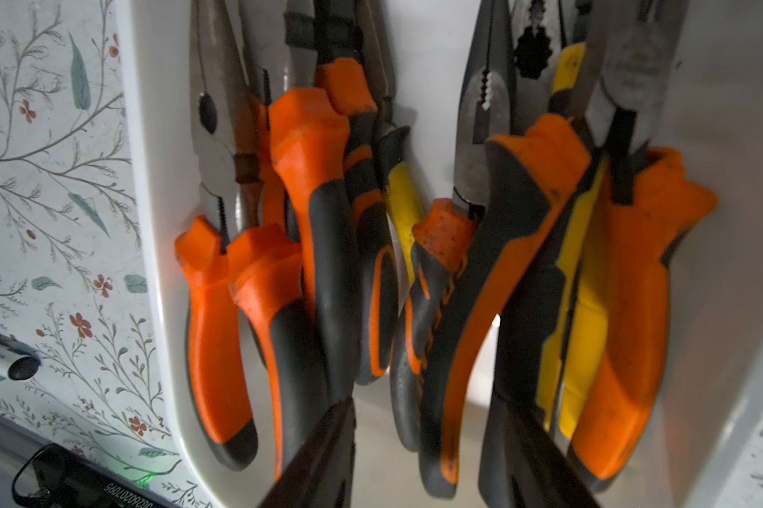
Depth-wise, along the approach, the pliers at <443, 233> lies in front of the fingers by 4 centimetres.
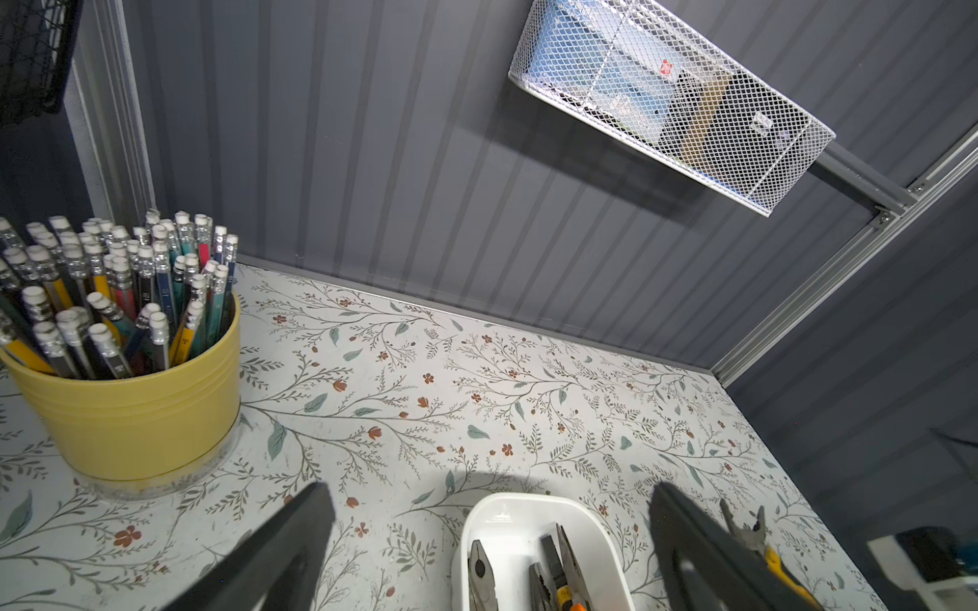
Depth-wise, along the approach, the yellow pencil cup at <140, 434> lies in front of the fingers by 11 centimetres.
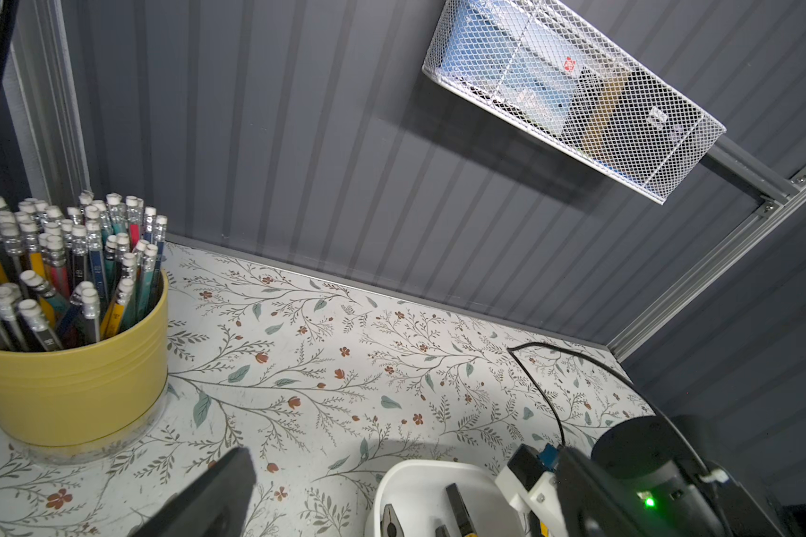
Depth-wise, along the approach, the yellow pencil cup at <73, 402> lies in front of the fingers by 10 centimetres.
